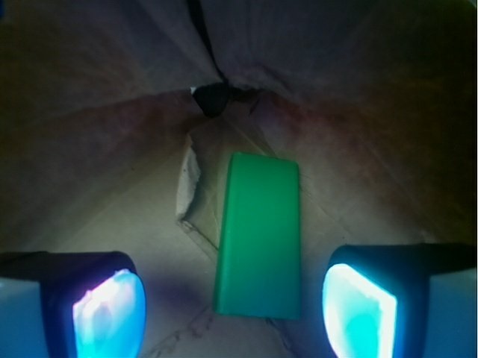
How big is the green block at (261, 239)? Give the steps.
True size ≈ 6.1 cm
Edges: (256, 315), (267, 156)
Size in pixels = √((267 - 256)² + (315 - 156)²) = 159 px
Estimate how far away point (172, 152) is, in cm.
12.1
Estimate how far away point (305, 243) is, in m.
0.109
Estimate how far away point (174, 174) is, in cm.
11.7
